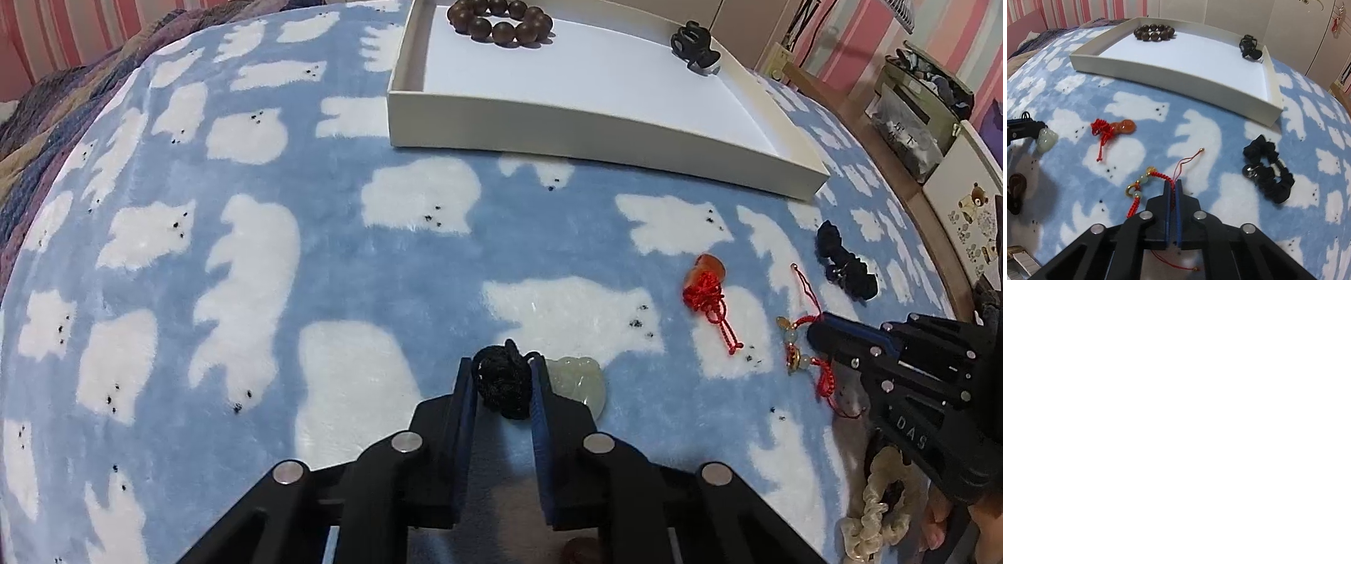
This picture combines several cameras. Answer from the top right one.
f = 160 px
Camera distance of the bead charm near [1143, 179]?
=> about 0.129 m
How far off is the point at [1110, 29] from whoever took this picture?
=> about 0.250 m
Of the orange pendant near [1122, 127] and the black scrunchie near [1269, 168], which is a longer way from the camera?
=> the orange pendant
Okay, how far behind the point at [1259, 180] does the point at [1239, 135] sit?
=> about 0.039 m
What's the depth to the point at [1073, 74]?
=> about 0.212 m
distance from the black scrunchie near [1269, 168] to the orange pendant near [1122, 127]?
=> about 0.148 m
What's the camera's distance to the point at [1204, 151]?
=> about 0.154 m
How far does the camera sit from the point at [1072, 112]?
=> about 0.166 m
